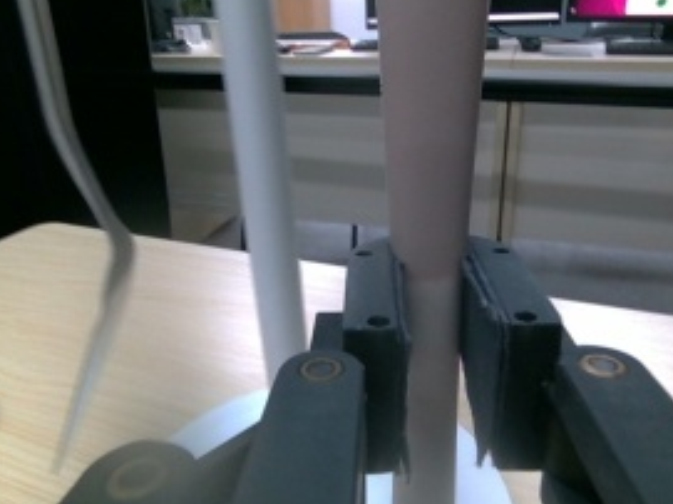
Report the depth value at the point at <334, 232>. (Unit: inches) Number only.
85.9
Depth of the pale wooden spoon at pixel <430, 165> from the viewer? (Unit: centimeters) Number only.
8.6
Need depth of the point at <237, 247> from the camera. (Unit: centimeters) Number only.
217.3
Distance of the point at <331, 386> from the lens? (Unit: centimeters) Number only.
6.9
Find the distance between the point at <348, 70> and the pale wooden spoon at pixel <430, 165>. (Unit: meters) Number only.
1.211
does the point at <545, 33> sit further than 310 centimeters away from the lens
no
